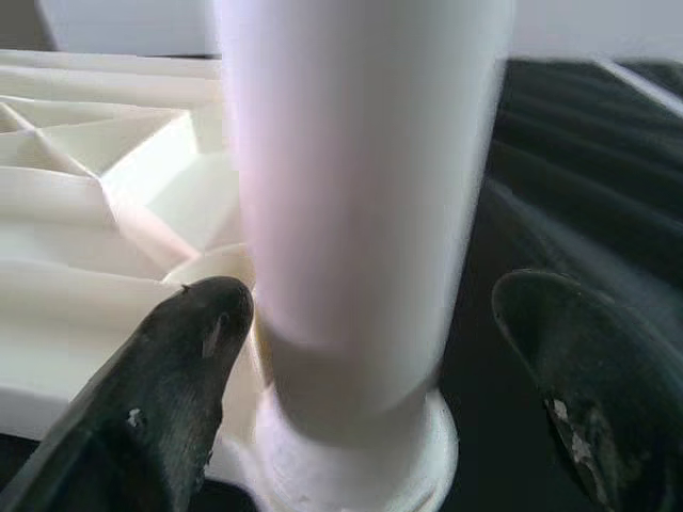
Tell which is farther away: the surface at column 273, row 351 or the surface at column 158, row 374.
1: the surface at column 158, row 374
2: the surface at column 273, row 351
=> 2
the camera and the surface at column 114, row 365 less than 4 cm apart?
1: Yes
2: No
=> 2
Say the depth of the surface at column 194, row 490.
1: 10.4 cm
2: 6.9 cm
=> 2
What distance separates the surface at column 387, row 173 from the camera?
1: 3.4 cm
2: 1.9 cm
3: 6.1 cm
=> 3
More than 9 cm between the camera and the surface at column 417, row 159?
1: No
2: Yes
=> 1
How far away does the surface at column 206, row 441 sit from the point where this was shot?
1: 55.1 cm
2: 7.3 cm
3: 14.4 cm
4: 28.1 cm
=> 2
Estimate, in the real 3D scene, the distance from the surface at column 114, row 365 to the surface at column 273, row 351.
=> 3.4 cm
